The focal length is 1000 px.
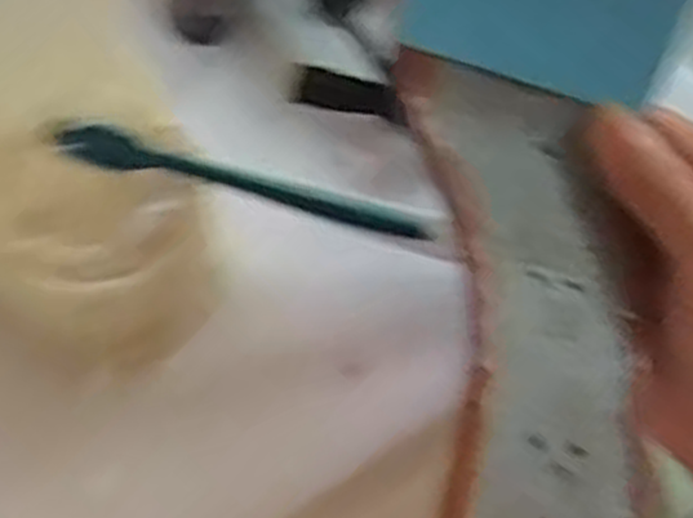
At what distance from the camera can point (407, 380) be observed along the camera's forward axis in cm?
31.9

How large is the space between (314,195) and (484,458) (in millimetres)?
106

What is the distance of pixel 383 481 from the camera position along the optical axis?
0.315 meters

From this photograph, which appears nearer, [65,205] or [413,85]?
[413,85]

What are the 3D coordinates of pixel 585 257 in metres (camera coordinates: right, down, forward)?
(0.066, -0.001, 0.284)

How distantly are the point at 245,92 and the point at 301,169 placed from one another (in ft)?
0.125

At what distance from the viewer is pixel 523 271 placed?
27.3 centimetres

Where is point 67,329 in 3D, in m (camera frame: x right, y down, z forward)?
(-0.089, 0.022, 0.313)

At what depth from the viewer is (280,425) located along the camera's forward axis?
0.320 metres

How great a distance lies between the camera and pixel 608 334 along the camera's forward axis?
0.276 m

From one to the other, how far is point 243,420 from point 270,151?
106 mm

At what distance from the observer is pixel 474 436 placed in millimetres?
253

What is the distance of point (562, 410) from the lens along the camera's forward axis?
0.867 ft

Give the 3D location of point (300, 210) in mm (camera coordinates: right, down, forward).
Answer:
(-15, -16, 320)

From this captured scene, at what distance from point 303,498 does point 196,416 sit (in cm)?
4.2

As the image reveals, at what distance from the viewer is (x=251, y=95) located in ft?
1.236

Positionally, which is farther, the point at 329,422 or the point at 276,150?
the point at 276,150

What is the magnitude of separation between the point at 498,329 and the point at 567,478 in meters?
0.041

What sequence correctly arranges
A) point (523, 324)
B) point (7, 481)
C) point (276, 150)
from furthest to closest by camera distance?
1. point (276, 150)
2. point (7, 481)
3. point (523, 324)

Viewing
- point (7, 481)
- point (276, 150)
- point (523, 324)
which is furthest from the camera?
point (276, 150)

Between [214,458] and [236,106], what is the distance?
13.5cm

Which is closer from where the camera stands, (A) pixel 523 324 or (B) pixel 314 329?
(A) pixel 523 324

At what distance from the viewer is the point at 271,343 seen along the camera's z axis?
320mm
